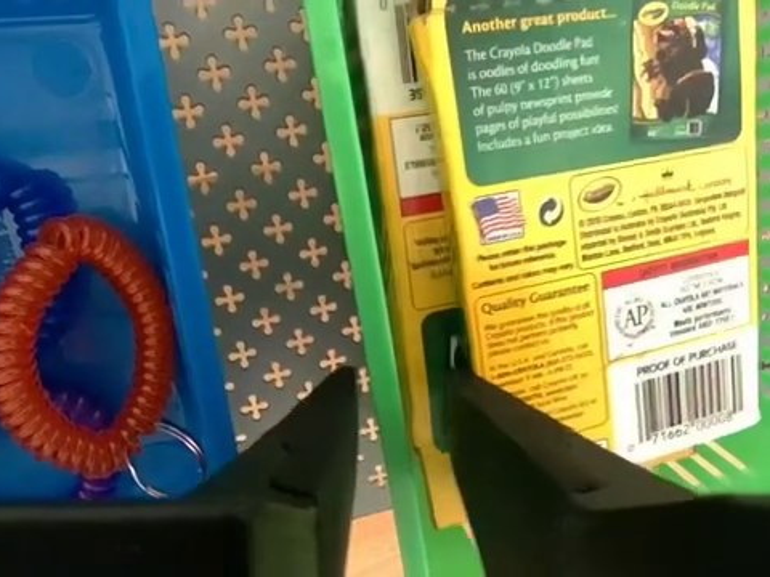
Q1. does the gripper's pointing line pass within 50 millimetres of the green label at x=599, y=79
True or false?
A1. false

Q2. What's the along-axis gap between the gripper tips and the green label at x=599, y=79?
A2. Close to 0.7 centimetres.

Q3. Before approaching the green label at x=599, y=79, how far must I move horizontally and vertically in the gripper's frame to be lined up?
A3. Move 3.5 centimetres right and 6.0 centimetres up.

